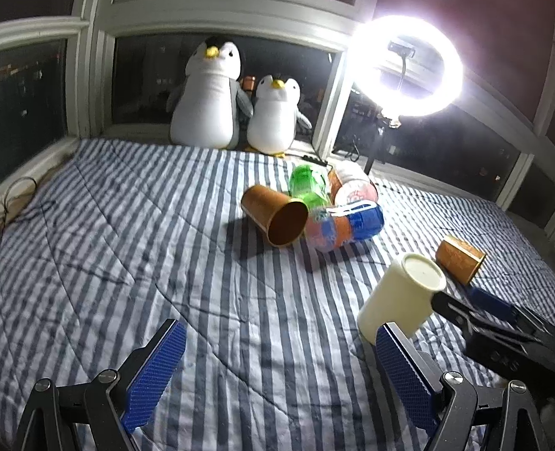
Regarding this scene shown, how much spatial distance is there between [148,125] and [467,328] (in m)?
0.857

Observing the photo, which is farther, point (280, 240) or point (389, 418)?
point (280, 240)

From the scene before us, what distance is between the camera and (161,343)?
8.9 centimetres

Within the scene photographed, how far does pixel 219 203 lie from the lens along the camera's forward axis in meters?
0.425

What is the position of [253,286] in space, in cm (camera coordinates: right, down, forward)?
(-2.8, 7.1, 30.0)

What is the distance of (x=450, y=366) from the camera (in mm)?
241

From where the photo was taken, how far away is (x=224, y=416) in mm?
174

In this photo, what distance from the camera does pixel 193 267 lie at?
30.2 cm

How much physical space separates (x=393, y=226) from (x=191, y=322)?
411mm

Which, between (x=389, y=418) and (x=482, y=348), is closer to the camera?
(x=482, y=348)

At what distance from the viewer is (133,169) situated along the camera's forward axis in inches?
18.30

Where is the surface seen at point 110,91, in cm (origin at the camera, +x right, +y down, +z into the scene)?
(-50.8, -42.3, 59.5)

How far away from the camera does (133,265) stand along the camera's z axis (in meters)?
0.282

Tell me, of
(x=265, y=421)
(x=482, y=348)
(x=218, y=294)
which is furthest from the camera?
(x=218, y=294)

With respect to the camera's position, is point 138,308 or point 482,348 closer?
point 482,348

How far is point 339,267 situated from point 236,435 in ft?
0.846

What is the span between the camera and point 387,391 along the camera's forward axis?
21.2 centimetres

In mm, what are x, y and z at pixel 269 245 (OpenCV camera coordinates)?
(-11, 28, 364)

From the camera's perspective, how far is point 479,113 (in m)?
0.620

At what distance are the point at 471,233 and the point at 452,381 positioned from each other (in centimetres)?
69.0

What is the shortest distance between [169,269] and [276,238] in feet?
0.507

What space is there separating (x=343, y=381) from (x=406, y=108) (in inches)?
24.18

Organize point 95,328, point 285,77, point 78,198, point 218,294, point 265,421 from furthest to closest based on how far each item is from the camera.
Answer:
point 285,77
point 78,198
point 218,294
point 95,328
point 265,421
